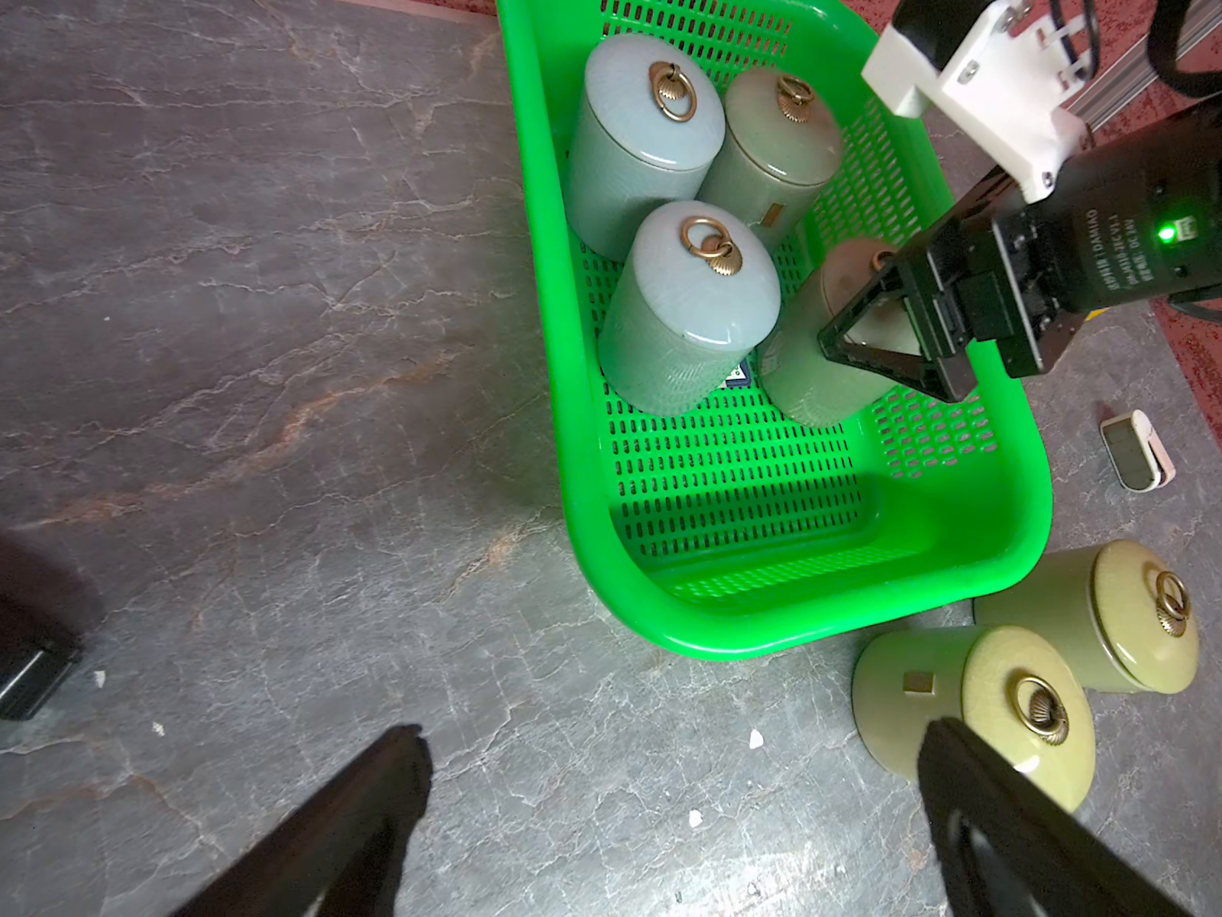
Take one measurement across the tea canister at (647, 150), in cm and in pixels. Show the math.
Actual span ~ 7.6 cm
Edge pixels: (573, 137), (711, 162)
Apparent span = sqrt((711 - 573)**2 + (162 - 137)**2) = 140 px
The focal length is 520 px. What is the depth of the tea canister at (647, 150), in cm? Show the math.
Depth = focal length * actual span / apparent span = 520 * 7.6 / 140 = 28.2 cm
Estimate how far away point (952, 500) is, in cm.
31.1
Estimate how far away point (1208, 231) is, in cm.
15.7
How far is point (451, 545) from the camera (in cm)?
26.1
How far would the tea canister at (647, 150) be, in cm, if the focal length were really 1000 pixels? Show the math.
Depth = focal length * actual span / apparent span = 1000 * 7.6 / 140 = 54.3 cm
